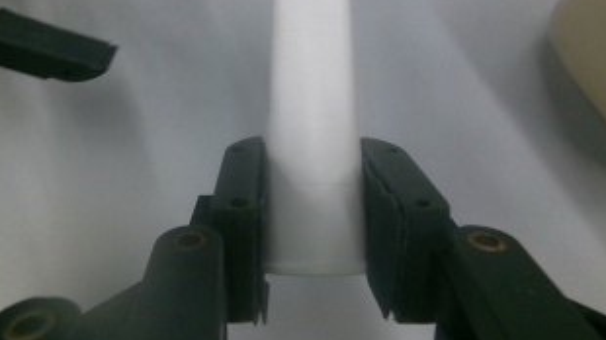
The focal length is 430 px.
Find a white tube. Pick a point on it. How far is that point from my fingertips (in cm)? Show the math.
Where the fingertips would meet: at (306, 170), depth ≈ 11.2 cm
White tube: at (315, 231), depth ≈ 8.1 cm
Forward = object depth - fingertip depth = 8.1 - 11.2 = -3.1 cm
Right of the fingertips ≈ -0.1 cm
Down from the fingertips ≈ 1.0 cm
Straight-line distance = sqrt(forward^2 + right^2 + down^2) = sqrt((-3.1)^2 + (-0.1)^2 + 1.0^2) = 3.3 cm
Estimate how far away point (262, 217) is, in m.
0.08
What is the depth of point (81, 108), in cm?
17.9
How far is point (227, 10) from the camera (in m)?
0.18
